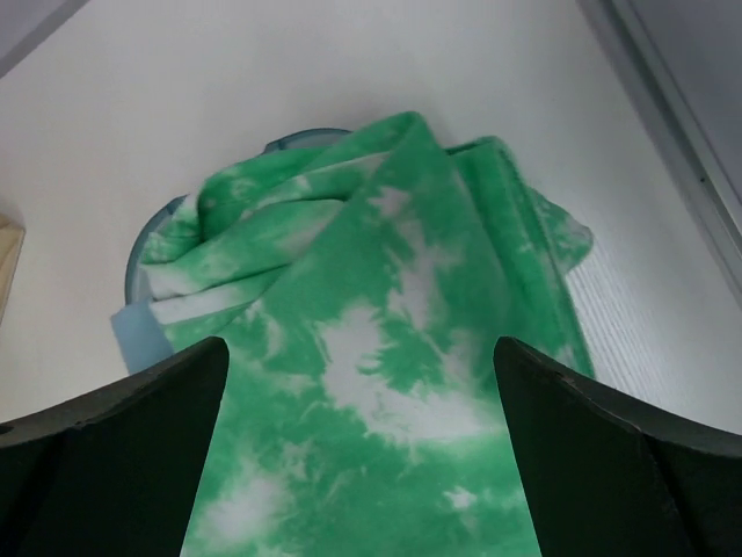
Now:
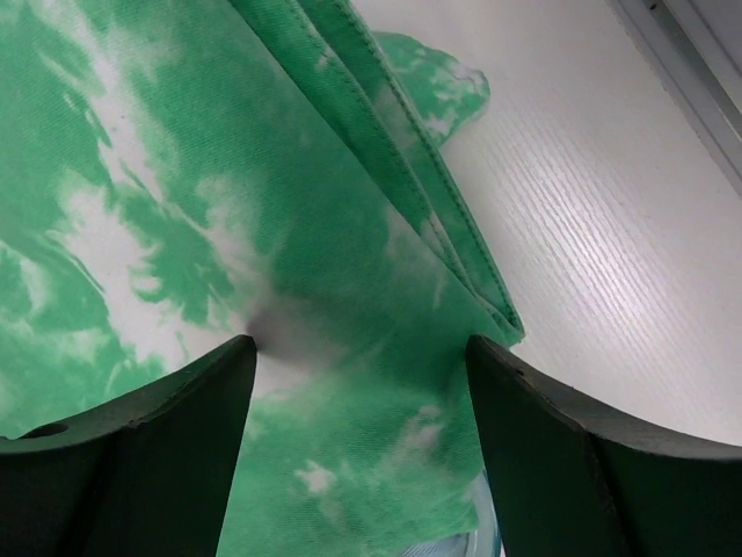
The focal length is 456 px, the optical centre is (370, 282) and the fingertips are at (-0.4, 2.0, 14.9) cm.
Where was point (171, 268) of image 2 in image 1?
[392, 357]
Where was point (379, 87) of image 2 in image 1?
[542, 253]
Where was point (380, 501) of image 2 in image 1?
[509, 520]
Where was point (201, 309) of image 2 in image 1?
[405, 385]
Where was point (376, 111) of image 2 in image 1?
[542, 273]
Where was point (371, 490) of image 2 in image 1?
[504, 511]
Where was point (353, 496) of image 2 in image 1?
[488, 514]
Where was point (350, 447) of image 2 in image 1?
[493, 480]
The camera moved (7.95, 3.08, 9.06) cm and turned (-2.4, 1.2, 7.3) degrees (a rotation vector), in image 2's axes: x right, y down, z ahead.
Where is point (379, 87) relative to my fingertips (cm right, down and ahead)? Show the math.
Same point in image 1: (542, 253)
Lens distortion: small
With the camera's turn undone = (542, 253) rotated by (2.4, -1.2, -7.3) degrees = (526, 213)
Disparity in x = 526 - 379 = 147 px
Pixels from centre = 526 - 370 = 156 px
Depth = (focal length × move right - pixels from centre × move ahead) / disparity = (456 × 7.95 - 156 × 9.06) / 147 = (3625.2 - 1413.36) / 147 = 2211.84 / 147 = 15.0 cm
Right of the camera = (x - centre x) × depth / focal length = (379 - 370) × 15.0 / 456 = 0.3 cm
Down from the camera = (y - centre y) × depth / focal length = (87 - 282) × 15.0 / 456 = -6.4 cm
From the fingertips = (right, down, depth) - fingertips = (0.3, -6.4, 15.0) - (-0.4, 2.0, 14.9) = (0.7, -8.4, 0.1) cm
Between the fingers? no
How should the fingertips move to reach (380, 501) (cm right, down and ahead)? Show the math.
Same point in image 1: (509, 520)
Lens distortion: small
With the camera's turn undone = (509, 520) rotated by (2.4, -1.2, -7.3) degrees = (523, 476)
Disparity in x = 523 - 380 = 143 px
Pixels from centre = 523 - 370 = 153 px
Depth = (focal length × move right - pixels from centre × move ahead) / disparity = (456 × 7.95 - 153 × 9.06) / 143 = (3625.2 - 1386.18) / 143 = 2239.02 / 143 = 15.7 cm
Right of the camera = (x - centre x) × depth / focal length = (380 - 370) × 15.7 / 456 = 0.3 cm
Down from the camera = (y - centre y) × depth / focal length = (501 - 282) × 15.7 / 456 = 7.5 cm
From the fingertips = (right, down, depth) - fingertips = (0.3, 7.5, 15.7) - (-0.4, 2.0, 14.9) = (0.7, 5.5, 0.8) cm
Between the fingers? no
